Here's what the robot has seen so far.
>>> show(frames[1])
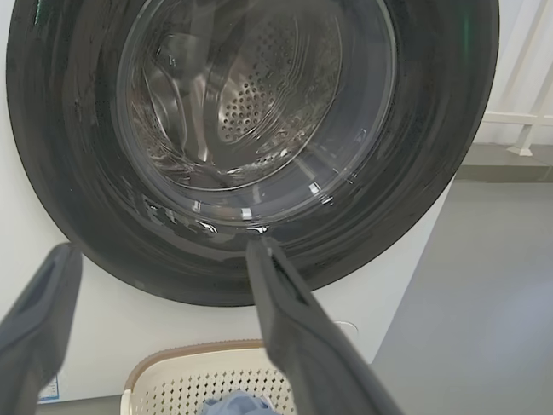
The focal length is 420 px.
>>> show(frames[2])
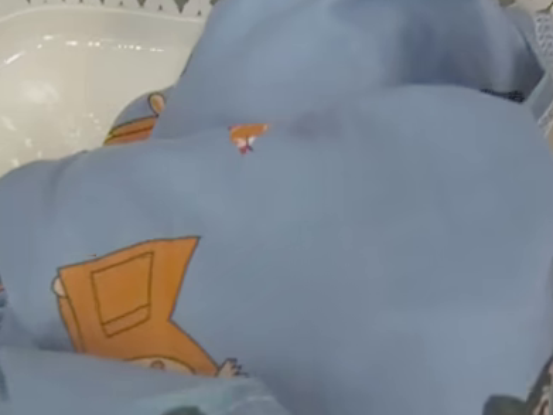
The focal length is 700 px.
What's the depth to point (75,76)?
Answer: around 0.251 metres
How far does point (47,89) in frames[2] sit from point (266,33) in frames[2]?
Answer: around 0.090 metres
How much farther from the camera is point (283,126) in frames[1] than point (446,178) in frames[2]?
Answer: 0.362 metres
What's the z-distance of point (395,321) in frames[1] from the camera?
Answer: around 0.901 metres
